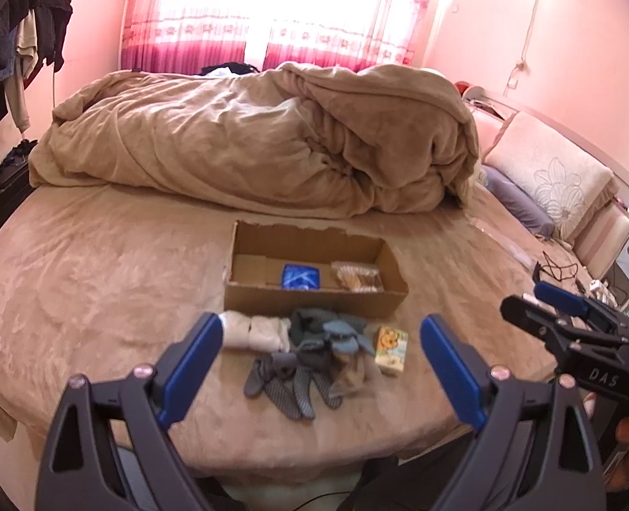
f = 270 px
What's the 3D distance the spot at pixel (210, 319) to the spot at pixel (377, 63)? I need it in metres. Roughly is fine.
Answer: ~3.05 meters
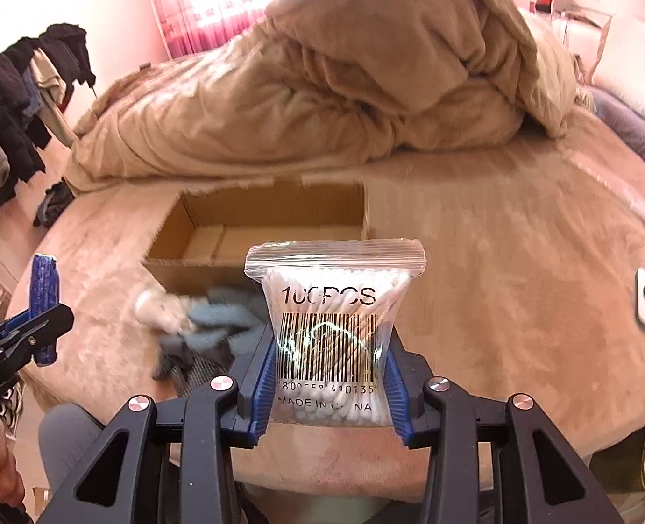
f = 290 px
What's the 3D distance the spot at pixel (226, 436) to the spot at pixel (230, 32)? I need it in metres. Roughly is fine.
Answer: ~3.04 meters
